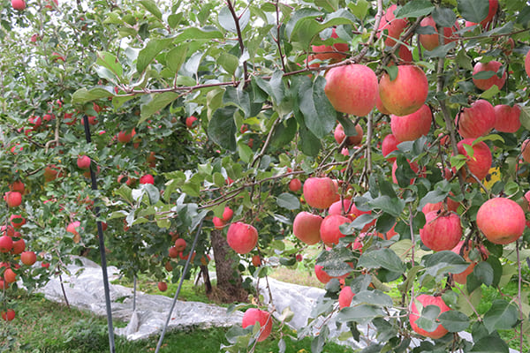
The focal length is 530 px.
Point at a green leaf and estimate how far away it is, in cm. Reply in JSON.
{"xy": [316, 108], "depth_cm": 74.6}
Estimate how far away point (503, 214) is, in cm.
82.5
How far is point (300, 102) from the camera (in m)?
0.76
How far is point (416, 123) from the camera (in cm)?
101.7
